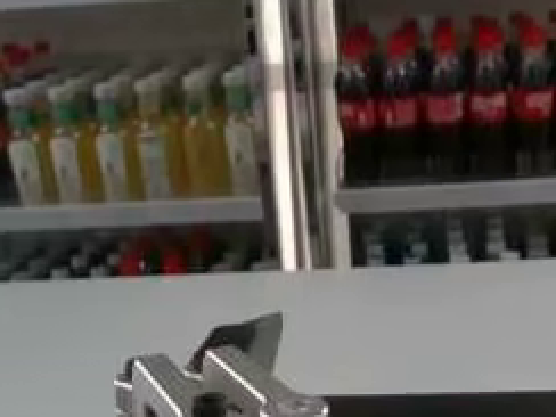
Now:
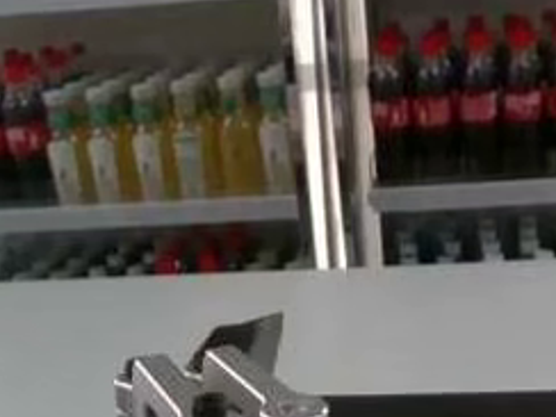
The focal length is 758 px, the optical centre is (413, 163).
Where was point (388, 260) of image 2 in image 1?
[356, 262]
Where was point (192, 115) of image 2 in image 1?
[157, 114]
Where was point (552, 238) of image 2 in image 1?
[519, 239]
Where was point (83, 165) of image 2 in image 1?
[44, 165]
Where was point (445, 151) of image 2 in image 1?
[412, 152]
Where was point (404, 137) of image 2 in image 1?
[370, 138]
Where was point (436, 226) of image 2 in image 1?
[403, 227]
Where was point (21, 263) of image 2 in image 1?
out of view
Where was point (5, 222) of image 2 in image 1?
out of view
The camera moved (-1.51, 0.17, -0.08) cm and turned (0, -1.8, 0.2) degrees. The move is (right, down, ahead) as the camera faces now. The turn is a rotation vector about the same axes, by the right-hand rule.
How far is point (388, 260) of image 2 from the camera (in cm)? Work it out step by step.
Match in image 1: (356, 262)
Lens distortion: small
Corrected for the turn = (356, 262) rotated by (0, 1.8, -0.2) degrees = (380, 262)
Parallax in x = 380 - 388 = -8 px, too small to triangulate
Depth: about 136.9 cm
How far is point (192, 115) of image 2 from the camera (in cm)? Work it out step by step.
Match in image 1: (157, 114)
Lens distortion: small
Corrected for the turn = (157, 114) rotated by (0, 1.8, -0.2) degrees = (183, 115)
Parallax in x = 183 - 192 = -9 px, too small to triangulate
Depth: about 124.3 cm
